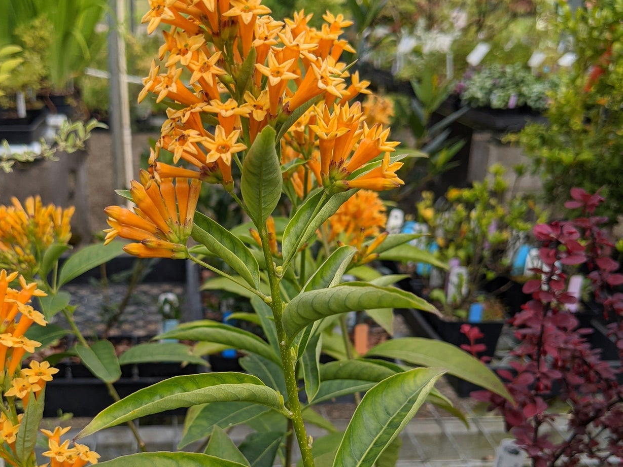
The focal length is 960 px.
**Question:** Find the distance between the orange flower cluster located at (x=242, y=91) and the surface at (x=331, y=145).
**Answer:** about 48mm

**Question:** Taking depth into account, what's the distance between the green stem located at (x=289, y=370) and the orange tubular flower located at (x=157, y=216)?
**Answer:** about 94mm

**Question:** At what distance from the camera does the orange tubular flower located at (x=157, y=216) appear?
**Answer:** about 439mm

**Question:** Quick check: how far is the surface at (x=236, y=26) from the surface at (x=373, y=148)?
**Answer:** about 83mm

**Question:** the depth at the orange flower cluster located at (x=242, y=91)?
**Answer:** about 432mm

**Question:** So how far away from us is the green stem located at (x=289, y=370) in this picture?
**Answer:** about 450mm

